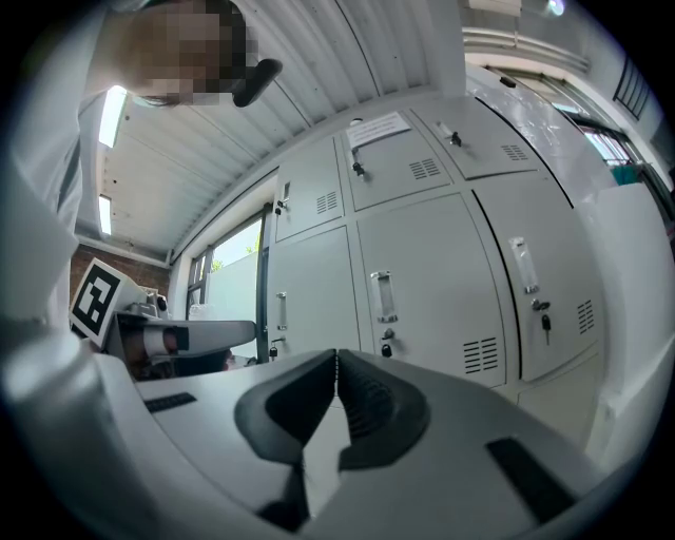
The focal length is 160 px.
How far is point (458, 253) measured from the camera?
0.275m

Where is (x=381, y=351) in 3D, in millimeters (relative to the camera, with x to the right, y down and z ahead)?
(84, 166, 297)

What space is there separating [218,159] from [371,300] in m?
2.183

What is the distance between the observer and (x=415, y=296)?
11.67 inches

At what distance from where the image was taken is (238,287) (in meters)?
1.791

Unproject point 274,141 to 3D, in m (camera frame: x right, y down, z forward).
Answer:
(-0.681, -1.345, 1.330)

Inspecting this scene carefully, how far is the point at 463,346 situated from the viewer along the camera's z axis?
234 mm

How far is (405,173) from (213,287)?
285.7cm

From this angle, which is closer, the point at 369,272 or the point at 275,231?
the point at 369,272

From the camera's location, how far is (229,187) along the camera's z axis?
1694 mm

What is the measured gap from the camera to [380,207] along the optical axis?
37.5 centimetres

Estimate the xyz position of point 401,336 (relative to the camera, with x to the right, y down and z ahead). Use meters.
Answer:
(0.121, 0.132, 0.289)

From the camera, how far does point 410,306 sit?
296mm

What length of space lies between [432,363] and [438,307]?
0.108 meters

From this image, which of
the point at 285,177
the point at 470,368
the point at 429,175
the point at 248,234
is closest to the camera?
the point at 470,368

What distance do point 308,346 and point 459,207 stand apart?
18.99 inches

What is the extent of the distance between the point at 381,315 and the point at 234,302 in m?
2.065

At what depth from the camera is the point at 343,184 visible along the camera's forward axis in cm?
44.4

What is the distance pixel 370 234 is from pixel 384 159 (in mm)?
247

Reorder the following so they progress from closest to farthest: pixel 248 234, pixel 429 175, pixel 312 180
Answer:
1. pixel 429 175
2. pixel 312 180
3. pixel 248 234

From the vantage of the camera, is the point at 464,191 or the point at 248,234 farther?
the point at 248,234

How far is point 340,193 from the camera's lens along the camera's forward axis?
44.0 centimetres
